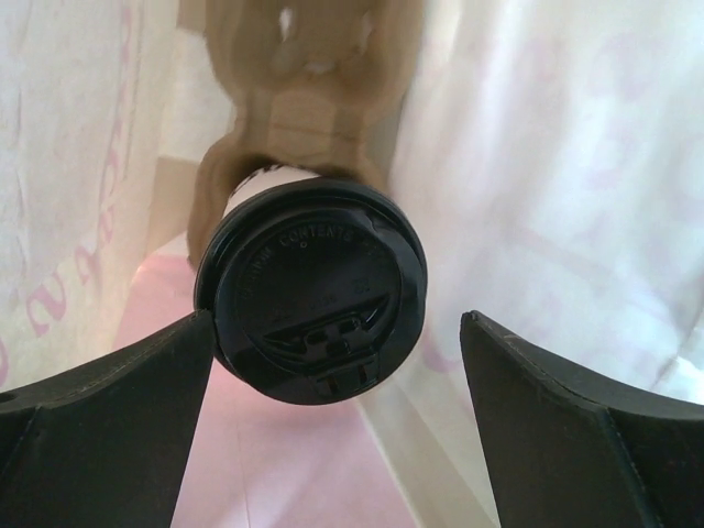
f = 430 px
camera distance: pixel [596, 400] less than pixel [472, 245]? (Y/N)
Y
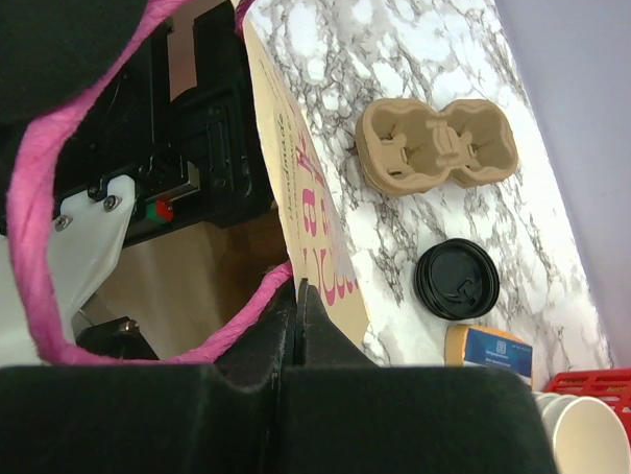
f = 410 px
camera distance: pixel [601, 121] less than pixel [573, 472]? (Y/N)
N
